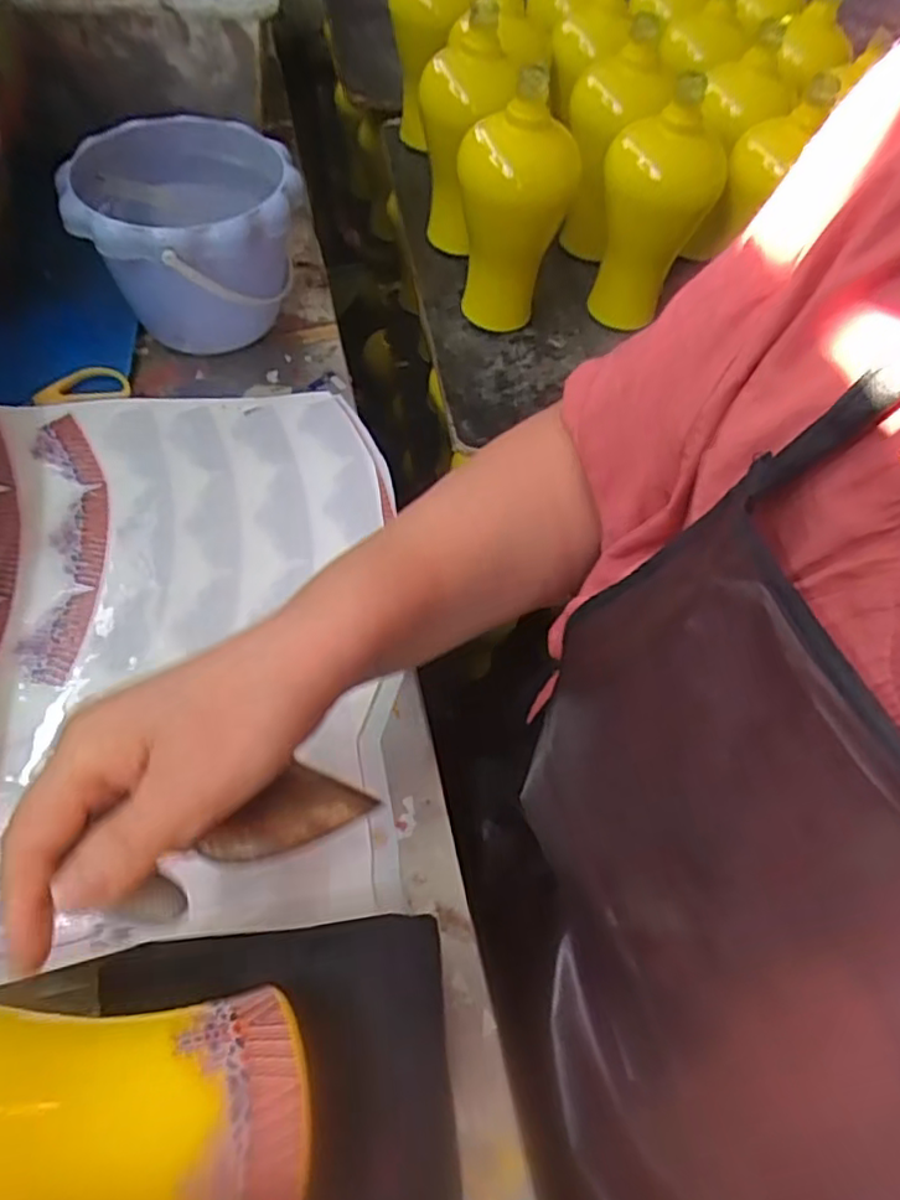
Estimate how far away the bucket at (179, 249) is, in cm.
54.4
